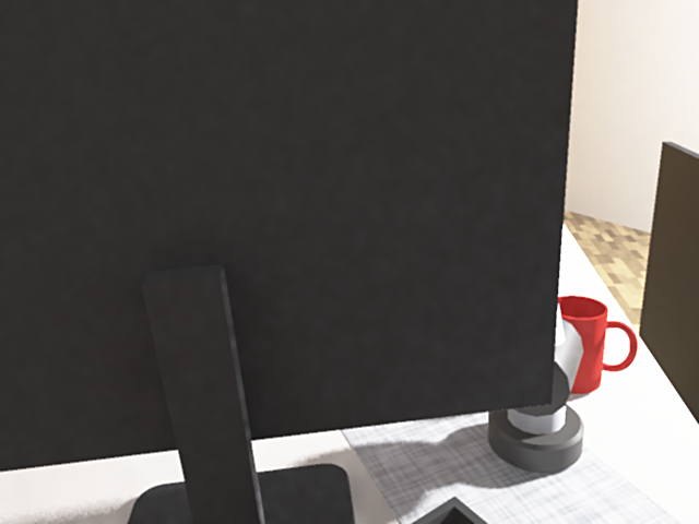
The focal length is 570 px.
how far away is the point at (105, 368) from the camera in this shot
(in inches) Just the number.
17.8

how far away is the point at (226, 460) from the camera in this shot
(in inches) Just the number.
18.2

how far away is the point at (1, 275) from the camera in this shot
(in inches) Just the number.
16.4

how far away is the point at (418, 20) from the camera in this shot
(in inches) Just the number.
15.2

how far away is the point at (575, 284) from the camera in this shot
(in inches) Just the number.
40.1

